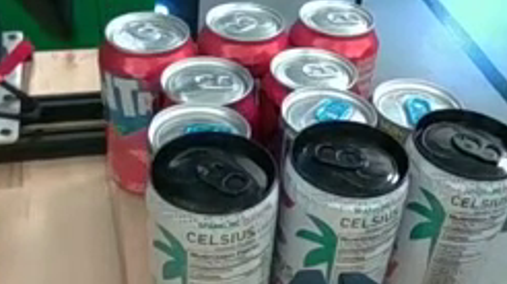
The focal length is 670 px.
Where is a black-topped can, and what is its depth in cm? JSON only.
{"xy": [211, 196], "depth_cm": 27.4}
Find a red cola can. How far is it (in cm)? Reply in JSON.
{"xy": [242, 36], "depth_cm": 44.4}
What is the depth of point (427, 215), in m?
0.315
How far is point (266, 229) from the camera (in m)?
0.280
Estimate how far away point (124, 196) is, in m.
0.504
